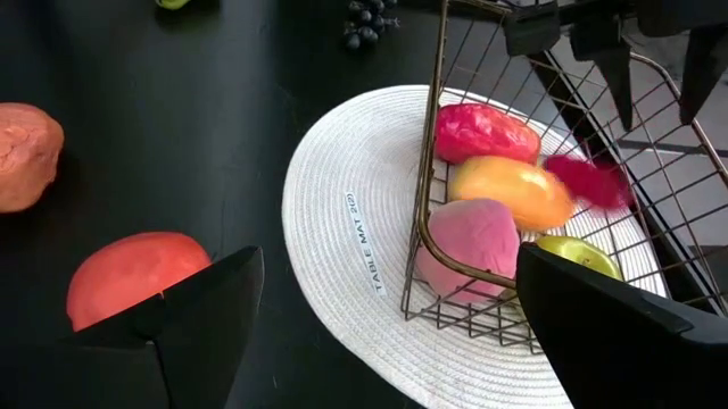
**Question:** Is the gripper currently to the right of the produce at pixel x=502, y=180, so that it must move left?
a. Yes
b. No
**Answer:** b

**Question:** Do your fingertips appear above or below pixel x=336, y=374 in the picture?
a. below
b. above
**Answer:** b

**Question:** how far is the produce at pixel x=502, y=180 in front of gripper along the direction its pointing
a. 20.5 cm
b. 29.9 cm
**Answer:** a

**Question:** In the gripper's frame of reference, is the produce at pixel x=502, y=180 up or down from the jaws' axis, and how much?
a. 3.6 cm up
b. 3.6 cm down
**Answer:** b

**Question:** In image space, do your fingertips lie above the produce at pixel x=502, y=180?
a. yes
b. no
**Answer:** b

